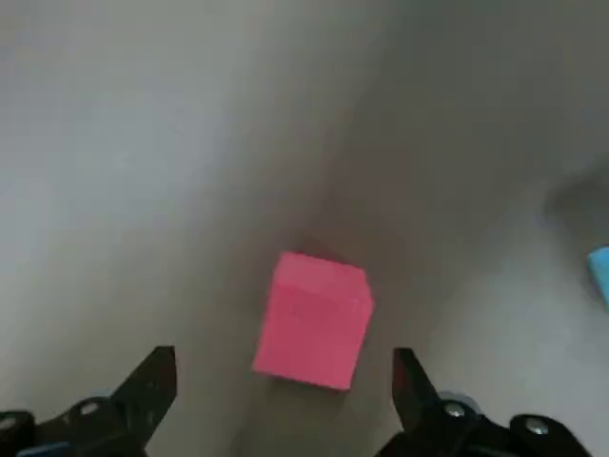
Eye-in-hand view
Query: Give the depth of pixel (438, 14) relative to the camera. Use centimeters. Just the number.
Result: 21.8
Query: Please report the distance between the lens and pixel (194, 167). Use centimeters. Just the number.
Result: 24.7
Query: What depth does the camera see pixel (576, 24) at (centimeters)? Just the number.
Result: 21.6
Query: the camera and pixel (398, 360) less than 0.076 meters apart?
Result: no
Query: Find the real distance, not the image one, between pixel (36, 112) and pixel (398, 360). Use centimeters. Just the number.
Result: 27.1
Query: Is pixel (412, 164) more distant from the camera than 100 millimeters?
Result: yes
